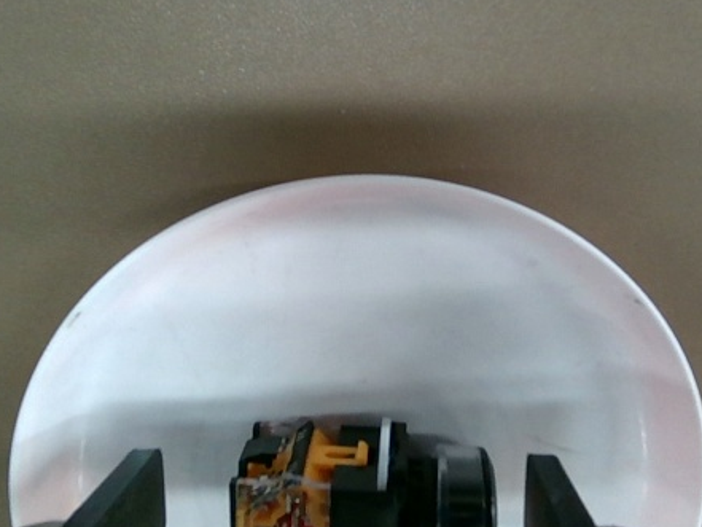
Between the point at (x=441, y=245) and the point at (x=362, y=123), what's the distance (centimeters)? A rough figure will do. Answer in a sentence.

The straight-line distance between the point at (x=441, y=245) and the point at (x=362, y=123) is 4 cm.

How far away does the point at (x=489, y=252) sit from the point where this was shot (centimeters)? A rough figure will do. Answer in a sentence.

In camera coordinates, the point at (x=489, y=252) has a depth of 16 cm.

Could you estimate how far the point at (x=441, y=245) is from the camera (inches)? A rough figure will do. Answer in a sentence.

The point at (x=441, y=245) lies at roughly 6 in from the camera.

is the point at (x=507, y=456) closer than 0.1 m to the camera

no

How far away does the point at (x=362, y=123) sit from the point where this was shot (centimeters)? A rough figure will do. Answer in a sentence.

From the lens, the point at (x=362, y=123) is about 15 cm away.

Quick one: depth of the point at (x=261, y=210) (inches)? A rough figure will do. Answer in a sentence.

The point at (x=261, y=210) has a depth from the camera of 6 in.

